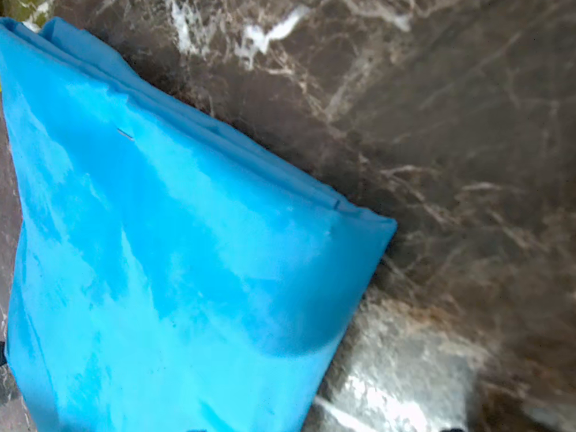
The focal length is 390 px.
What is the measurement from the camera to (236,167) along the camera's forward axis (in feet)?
0.386

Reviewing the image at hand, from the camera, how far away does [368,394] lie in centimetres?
11.7

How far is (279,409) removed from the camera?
0.412 feet

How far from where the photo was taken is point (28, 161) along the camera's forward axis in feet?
0.659

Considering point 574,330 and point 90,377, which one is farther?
point 90,377

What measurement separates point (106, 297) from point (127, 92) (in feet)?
0.284

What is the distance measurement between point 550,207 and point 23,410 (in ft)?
1.578

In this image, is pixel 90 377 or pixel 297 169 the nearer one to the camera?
pixel 297 169

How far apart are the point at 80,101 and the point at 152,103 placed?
35mm

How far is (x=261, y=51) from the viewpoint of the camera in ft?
0.432

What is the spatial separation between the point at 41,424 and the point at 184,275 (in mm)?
204

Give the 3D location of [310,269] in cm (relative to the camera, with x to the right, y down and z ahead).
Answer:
(0.7, 1.4, 10.6)

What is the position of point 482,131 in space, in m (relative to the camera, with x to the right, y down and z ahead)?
(0.045, -0.018, 0.088)

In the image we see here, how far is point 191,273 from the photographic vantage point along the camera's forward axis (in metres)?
0.137

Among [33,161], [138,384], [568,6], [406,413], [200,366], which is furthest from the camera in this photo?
[33,161]

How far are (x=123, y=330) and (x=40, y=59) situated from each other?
0.366ft

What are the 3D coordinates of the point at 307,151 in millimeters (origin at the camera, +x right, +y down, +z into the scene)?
(7, -19, 123)

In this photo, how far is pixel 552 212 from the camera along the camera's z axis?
80 millimetres

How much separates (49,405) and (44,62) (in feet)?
0.633

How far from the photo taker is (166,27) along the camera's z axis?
164 millimetres

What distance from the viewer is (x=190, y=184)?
0.419 ft

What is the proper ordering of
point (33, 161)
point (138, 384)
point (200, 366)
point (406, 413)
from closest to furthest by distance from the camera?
point (406, 413)
point (200, 366)
point (138, 384)
point (33, 161)
